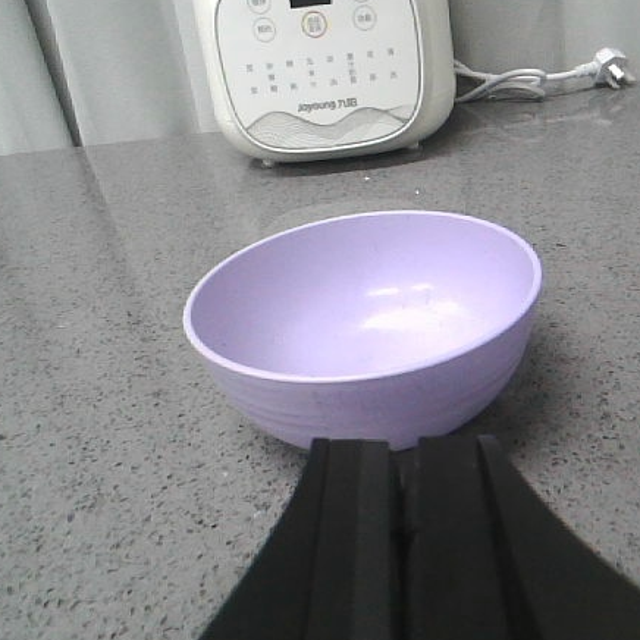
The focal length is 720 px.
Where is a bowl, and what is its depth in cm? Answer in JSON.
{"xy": [380, 325], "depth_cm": 32.2}
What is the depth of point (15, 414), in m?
0.328
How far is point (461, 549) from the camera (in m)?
0.084
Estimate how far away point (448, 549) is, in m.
0.083
